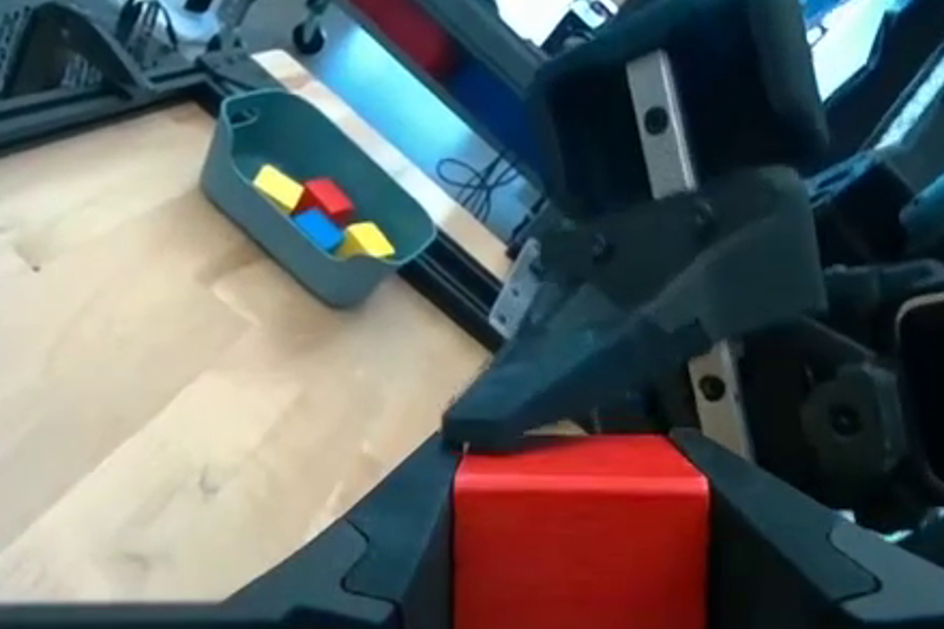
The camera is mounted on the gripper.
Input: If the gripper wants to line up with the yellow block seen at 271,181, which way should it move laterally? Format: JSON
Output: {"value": "left"}
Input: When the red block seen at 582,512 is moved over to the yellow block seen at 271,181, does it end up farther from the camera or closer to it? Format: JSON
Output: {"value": "farther"}
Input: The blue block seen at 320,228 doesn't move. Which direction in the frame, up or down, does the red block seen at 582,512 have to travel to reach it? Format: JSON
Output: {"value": "up"}
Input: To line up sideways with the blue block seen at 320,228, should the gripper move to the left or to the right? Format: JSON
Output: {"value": "left"}
